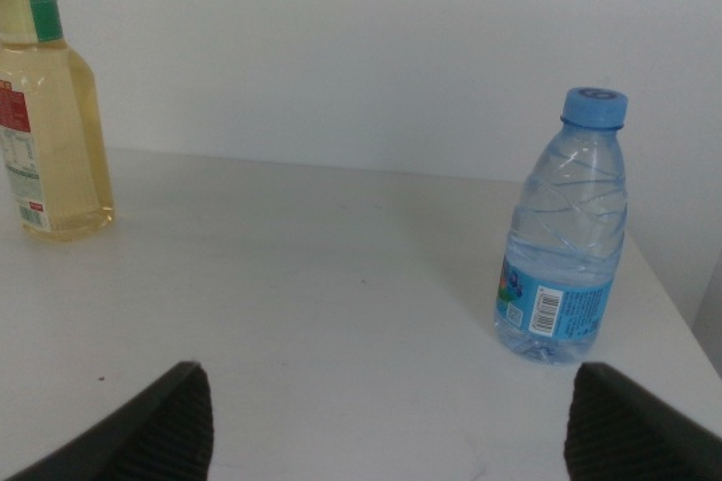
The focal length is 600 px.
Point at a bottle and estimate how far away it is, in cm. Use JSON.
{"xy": [566, 234], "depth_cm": 34.6}
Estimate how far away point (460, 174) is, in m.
0.659
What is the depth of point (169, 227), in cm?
50.8
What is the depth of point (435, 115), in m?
0.626
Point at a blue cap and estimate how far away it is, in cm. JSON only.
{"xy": [595, 106], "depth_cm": 31.5}
